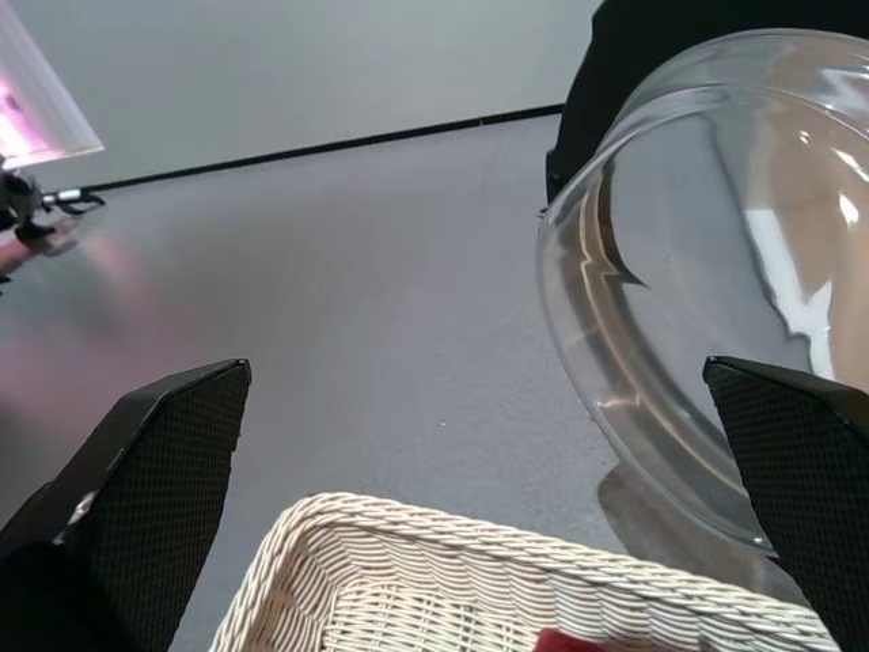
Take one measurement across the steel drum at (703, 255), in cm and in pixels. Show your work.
Real size ≈ 25.9 cm
Opposite edges: (703, 44), (703, 523)
Size in pixels = 523 - 44 = 479 px
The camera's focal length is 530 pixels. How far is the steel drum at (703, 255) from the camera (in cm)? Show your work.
Depth = focal length × real size / size in pixels = 530 × 25.9 / 479 = 28.7 cm
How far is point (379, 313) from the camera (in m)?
1.102
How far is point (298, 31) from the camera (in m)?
1.699
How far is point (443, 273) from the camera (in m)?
1.149
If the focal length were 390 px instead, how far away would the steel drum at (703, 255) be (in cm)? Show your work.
Depth = focal length × real size / size in pixels = 390 × 25.9 / 479 = 21.1 cm
